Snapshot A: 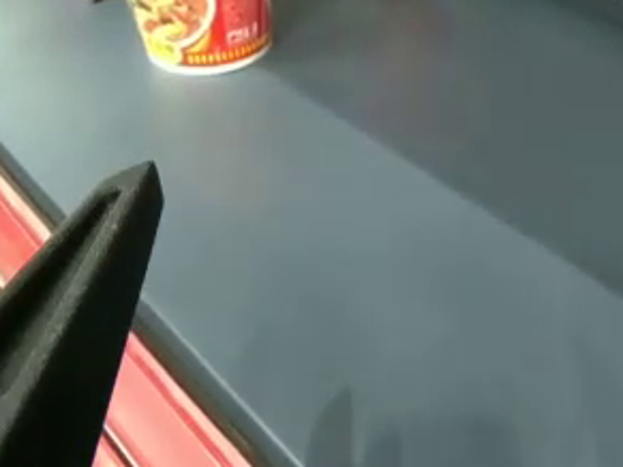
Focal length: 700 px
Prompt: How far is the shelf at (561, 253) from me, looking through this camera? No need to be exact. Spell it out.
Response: two hundred fifty-four millimetres

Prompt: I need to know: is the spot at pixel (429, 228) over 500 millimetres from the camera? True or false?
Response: false

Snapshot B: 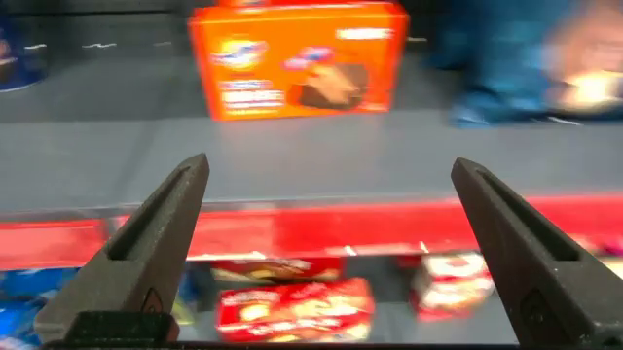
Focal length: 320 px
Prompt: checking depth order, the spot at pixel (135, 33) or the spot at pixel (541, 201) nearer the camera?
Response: the spot at pixel (541, 201)

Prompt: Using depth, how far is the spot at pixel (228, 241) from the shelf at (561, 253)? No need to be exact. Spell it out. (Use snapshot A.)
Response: one hundred twenty-seven millimetres

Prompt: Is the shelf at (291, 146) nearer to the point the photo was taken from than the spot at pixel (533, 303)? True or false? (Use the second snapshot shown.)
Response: false

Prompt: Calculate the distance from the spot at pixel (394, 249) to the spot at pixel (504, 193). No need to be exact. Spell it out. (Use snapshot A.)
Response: fifty-four millimetres

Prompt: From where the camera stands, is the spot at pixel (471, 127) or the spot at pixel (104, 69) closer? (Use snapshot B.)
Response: the spot at pixel (471, 127)

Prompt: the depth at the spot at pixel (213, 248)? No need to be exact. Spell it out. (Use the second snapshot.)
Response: two hundred sixty millimetres

